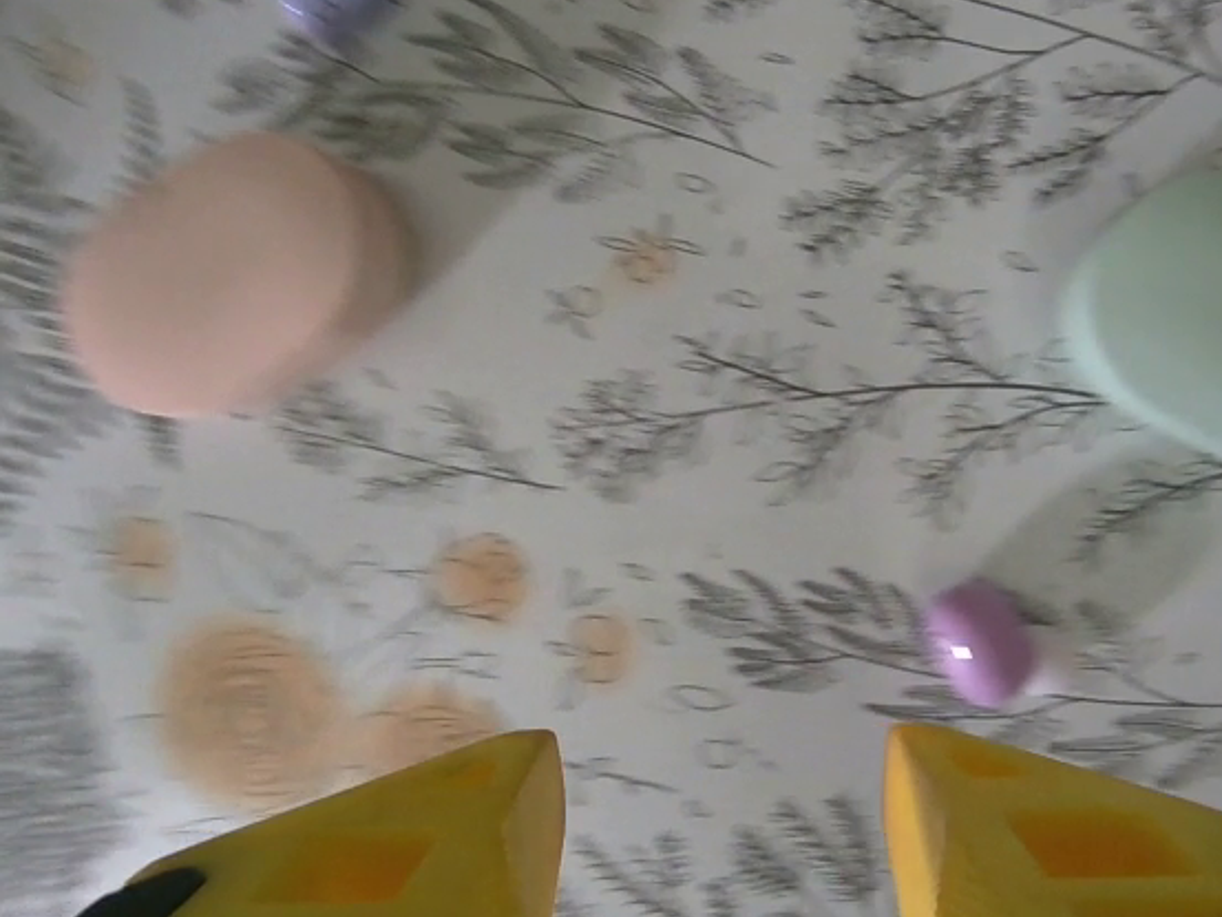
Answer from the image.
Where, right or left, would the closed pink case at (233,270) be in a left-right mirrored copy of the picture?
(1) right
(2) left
(1)
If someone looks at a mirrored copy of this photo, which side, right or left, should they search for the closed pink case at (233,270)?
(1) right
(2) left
(1)
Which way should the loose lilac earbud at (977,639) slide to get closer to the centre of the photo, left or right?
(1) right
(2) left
(2)
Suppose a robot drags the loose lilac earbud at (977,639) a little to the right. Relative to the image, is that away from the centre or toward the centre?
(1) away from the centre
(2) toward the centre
(1)
